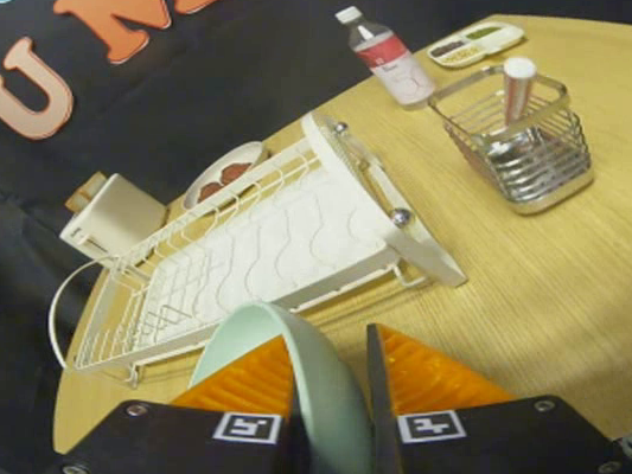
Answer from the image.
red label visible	yes
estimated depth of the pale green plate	96 mm
